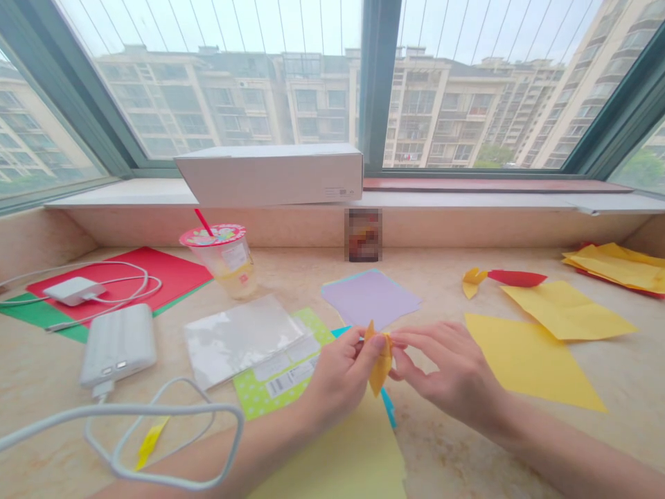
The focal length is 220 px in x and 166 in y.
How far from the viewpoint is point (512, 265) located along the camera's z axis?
0.507 meters

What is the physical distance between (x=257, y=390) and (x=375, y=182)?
71.9 cm

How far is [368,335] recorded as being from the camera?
0.863 ft

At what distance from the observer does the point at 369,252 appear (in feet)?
1.740

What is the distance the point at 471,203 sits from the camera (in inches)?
20.85

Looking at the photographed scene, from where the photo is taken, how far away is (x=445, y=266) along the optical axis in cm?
52.0

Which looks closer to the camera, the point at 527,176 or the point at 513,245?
the point at 513,245

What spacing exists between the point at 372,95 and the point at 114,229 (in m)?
0.811

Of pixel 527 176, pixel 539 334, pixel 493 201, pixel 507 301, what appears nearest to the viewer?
pixel 539 334

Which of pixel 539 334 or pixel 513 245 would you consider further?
pixel 513 245

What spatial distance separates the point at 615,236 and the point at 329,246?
82.4 cm

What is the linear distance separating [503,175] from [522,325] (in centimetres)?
66.4

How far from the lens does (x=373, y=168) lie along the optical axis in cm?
68.5

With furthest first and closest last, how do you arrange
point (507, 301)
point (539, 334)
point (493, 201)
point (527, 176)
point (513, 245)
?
1. point (527, 176)
2. point (513, 245)
3. point (493, 201)
4. point (507, 301)
5. point (539, 334)

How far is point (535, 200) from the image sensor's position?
51.9 centimetres

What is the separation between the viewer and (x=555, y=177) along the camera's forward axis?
0.671 metres

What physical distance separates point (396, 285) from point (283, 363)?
272 mm

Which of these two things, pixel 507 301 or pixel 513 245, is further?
pixel 513 245

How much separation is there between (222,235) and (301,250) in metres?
0.269

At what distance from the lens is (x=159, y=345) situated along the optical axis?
36.6 cm

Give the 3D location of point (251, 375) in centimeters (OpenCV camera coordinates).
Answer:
(-10.7, 22.6, 31.4)

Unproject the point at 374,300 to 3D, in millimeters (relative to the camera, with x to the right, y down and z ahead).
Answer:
(83, 132, 426)

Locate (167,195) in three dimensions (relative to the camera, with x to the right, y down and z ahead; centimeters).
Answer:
(-42.7, -19.0, 61.8)
